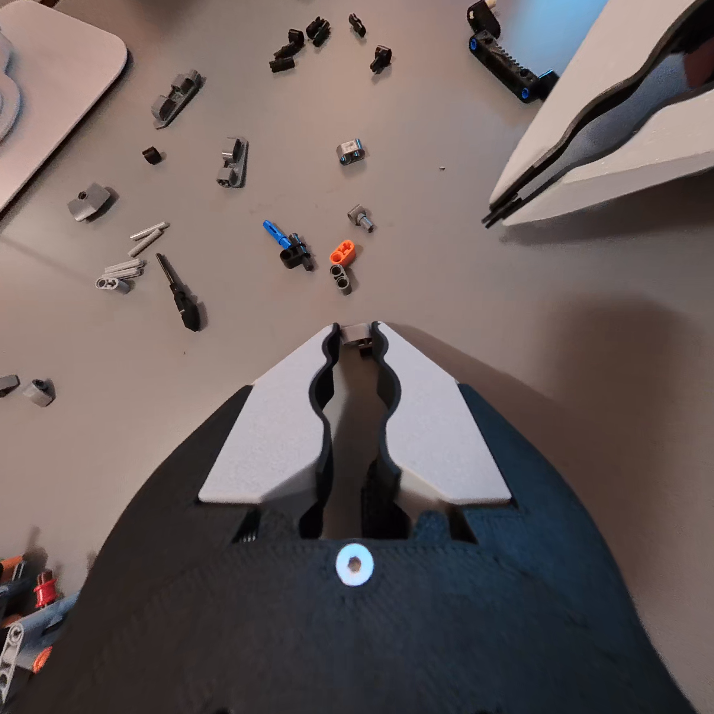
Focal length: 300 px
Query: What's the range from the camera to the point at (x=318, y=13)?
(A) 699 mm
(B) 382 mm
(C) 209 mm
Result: C
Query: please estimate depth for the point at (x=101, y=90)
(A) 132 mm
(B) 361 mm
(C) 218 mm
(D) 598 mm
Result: C
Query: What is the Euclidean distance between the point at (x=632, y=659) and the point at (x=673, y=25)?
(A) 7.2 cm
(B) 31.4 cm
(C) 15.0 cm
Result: C
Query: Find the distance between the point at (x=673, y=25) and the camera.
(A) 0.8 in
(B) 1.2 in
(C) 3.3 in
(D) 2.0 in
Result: C
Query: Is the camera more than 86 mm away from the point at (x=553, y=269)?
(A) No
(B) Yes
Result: B
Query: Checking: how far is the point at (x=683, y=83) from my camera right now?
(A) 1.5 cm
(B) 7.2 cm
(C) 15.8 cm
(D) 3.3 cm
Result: C
